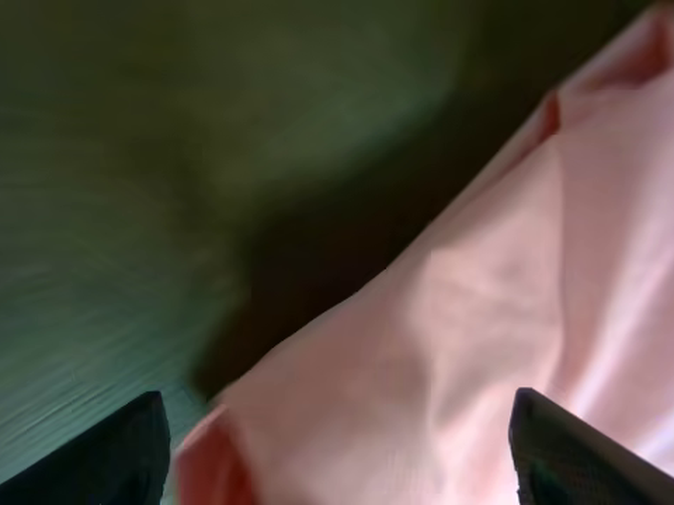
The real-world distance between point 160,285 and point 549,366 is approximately 5.4 inches.
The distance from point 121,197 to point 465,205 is 3.9 inches.
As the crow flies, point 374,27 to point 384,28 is 0.1 inches.
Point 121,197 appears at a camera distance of 4.7 inches.
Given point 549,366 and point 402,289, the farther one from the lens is point 549,366.
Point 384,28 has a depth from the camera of 5.0 inches.
